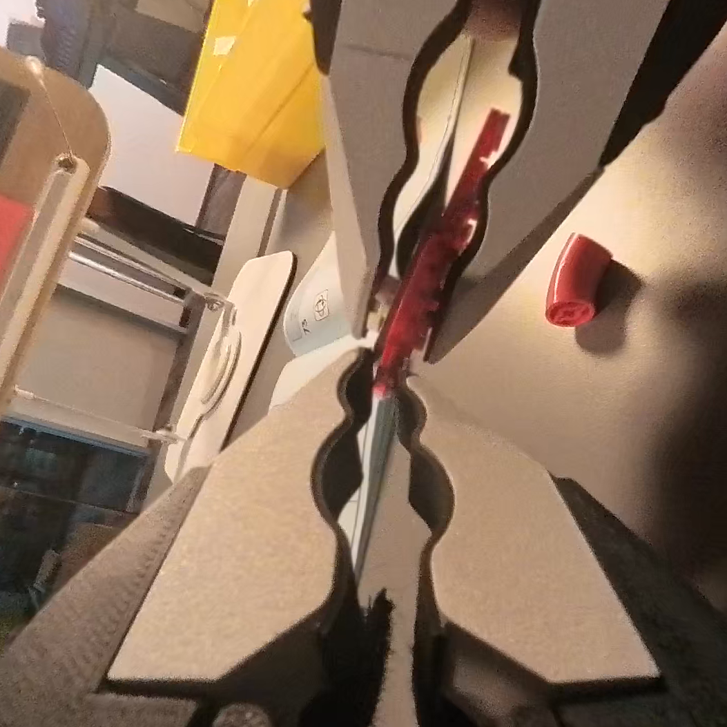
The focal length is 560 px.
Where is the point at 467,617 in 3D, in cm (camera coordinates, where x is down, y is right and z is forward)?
(3.3, 1.3, 6.7)

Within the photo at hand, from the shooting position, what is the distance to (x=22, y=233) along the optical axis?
17.36 inches

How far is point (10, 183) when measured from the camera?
0.45m

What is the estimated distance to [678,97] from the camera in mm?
189

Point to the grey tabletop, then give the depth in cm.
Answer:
[663, 408], 14.7 cm

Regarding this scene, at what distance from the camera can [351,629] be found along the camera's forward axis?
21.9cm

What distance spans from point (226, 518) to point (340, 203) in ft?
0.29

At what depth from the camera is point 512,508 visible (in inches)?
3.36

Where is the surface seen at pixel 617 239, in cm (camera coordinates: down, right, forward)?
(-3.9, 8.5, 18.6)

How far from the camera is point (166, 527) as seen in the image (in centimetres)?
8.3

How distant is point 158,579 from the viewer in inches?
2.94

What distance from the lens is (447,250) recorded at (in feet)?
0.50
